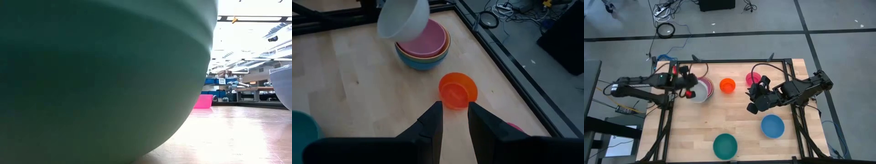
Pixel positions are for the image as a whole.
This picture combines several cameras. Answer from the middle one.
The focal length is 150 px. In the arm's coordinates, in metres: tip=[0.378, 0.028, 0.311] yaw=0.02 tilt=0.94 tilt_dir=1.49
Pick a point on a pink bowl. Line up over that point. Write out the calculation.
Pink bowl: at (425, 38)
Spot straight below the gripper: (424, 156)
Offset right in the picture ≈ -0.026 m
Offset up in the picture ≈ 0.322 m
Picture right, in the arm's axes = (cos(yaw), sin(yaw)) = (cos(0.02), sin(0.02)) = (1.000, 0.020)
Picture up, in the arm's axes = (-sin(yaw), cos(yaw)) = (-0.020, 1.000)
Move = offset right × picture right + offset up × picture up = -0.026 × (1.000, 0.020) + 0.322 × (-0.020, 1.000) = (-0.032, 0.321) m
Goal = tip + move = (0.378, 0.028) + (-0.032, 0.321) = (0.346, 0.349) m
Length of the move = √((-0.032)² + 0.321²) = 0.323 m
Already lined up (within 0.02 m)? 0.323 ≥ 0.02, so no
